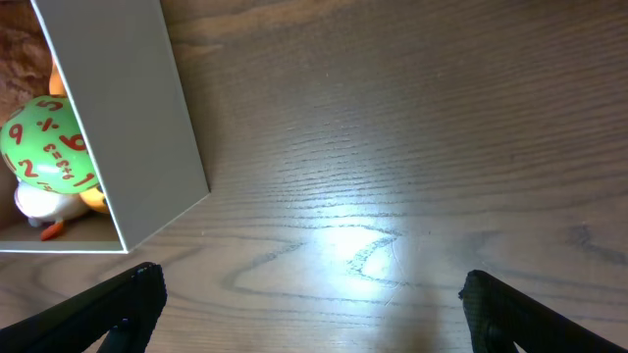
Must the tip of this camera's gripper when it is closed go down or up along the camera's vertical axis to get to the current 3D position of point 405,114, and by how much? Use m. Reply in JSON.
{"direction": "up", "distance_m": 0.080}

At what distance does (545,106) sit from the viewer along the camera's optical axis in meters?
0.211

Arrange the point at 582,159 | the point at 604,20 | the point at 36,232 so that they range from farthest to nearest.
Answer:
the point at 36,232 > the point at 582,159 > the point at 604,20

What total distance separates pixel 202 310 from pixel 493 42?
37.6 cm

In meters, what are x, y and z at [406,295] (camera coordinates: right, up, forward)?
(0.086, -0.109, 0.287)

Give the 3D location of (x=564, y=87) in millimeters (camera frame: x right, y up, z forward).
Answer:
(165, 57, 205)

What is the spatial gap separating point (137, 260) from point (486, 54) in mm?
393

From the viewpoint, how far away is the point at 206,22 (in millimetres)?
250

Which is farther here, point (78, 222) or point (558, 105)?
point (78, 222)

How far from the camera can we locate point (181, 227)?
0.329m

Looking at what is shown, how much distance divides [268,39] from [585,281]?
0.306m

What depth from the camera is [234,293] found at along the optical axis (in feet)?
1.116

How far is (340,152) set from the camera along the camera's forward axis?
0.848 ft

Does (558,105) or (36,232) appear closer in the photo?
(558,105)

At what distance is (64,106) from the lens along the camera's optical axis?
198 millimetres

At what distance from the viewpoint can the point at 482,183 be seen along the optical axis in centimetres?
23.8

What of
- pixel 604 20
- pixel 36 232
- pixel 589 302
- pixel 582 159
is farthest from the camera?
pixel 36 232

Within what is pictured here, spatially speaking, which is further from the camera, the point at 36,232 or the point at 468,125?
the point at 36,232

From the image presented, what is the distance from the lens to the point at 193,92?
274mm

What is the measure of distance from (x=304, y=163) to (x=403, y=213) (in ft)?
0.301

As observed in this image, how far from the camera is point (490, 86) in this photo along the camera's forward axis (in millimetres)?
216

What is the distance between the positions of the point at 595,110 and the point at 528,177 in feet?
0.187

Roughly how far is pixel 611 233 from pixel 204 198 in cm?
32.9

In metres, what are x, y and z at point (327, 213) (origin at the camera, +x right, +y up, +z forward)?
(0.014, -0.033, 0.280)

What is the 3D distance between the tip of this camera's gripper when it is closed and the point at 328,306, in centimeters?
23.9

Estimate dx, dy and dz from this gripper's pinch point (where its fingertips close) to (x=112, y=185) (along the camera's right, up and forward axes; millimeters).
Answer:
(-130, 28, 112)

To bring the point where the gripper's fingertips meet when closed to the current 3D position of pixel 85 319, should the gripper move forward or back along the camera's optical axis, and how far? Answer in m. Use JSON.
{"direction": "back", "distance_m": 0.030}
